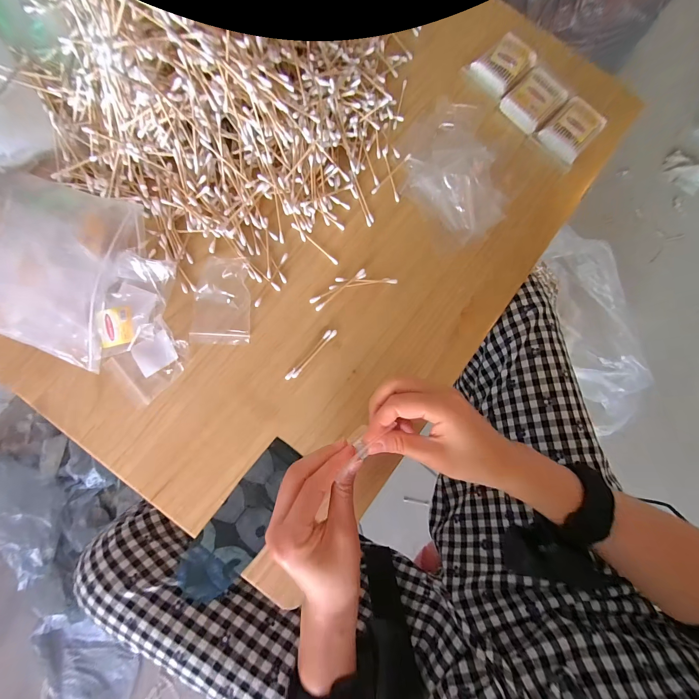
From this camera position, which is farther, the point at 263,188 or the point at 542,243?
the point at 542,243

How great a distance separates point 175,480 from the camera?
12.44 inches

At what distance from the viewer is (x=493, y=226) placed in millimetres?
372

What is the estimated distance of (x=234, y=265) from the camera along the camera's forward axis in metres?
0.33

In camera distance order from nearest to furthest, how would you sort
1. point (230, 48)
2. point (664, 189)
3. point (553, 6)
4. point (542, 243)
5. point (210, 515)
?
point (230, 48) → point (210, 515) → point (542, 243) → point (553, 6) → point (664, 189)

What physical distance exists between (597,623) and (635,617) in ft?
0.14

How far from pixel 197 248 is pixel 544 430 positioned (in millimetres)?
442

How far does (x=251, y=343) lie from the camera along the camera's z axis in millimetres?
331

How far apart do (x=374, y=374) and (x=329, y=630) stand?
222mm

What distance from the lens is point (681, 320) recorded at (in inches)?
45.50

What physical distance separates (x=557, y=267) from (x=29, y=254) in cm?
111.8

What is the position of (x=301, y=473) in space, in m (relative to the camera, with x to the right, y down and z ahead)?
(-0.040, 0.101, 0.243)

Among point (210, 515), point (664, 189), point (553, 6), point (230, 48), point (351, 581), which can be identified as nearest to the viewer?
point (351, 581)

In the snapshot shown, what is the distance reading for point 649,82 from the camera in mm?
1485

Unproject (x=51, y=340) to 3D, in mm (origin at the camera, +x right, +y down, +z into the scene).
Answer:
(-304, -10, 304)

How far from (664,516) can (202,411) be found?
0.42 m

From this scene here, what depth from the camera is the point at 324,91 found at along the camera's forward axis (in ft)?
1.08

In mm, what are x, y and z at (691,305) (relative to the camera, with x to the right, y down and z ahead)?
(1322, -171, 1150)

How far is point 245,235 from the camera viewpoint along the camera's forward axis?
343mm

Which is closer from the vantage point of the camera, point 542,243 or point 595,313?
point 542,243

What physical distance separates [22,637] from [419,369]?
113.3cm

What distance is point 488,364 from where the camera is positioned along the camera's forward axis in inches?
14.88

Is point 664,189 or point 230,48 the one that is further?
point 664,189
